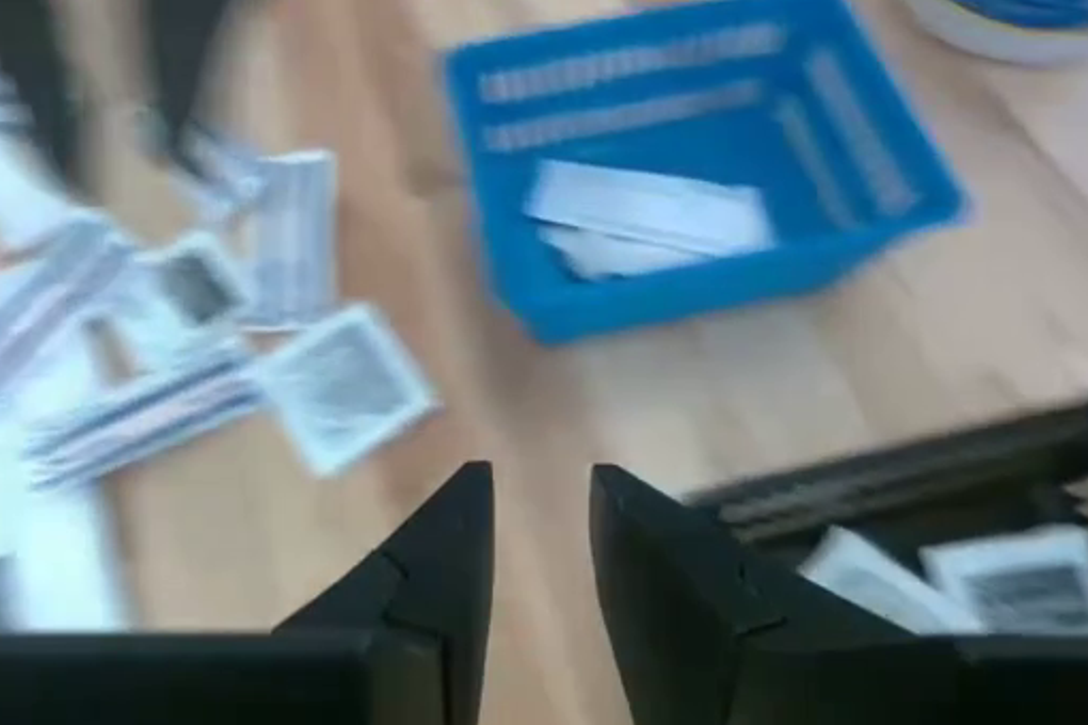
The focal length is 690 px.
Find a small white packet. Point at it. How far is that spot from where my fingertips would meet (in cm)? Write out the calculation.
Where the fingertips would meet: at (541, 488), depth ≈ 10.9 cm
Small white packet: at (344, 387), depth ≈ 26.9 cm
Ahead = object depth − fingertip depth = 26.9 − 10.9 = 16.0 cm
Right of the fingertips ≈ -6.1 cm
Down from the fingertips ≈ -1.2 cm
Distance = √(ahead² + right² + down²) = √(16.0² + (-6.1)² + (-1.2)²) = 17.2 cm
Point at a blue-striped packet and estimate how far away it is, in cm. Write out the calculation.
Location: (188, 399)
Opposite edges: (28, 468), (252, 370)
Apparent size = √((252 − 28)² + (468 − 370)²) = 244 px
True size ≈ 9.1 cm
Depth = focal length × true size / apparent size = 690 × 9.1 / 244 = 25.7 cm
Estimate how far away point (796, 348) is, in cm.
26.7
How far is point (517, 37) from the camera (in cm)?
25.6
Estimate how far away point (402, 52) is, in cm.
33.9
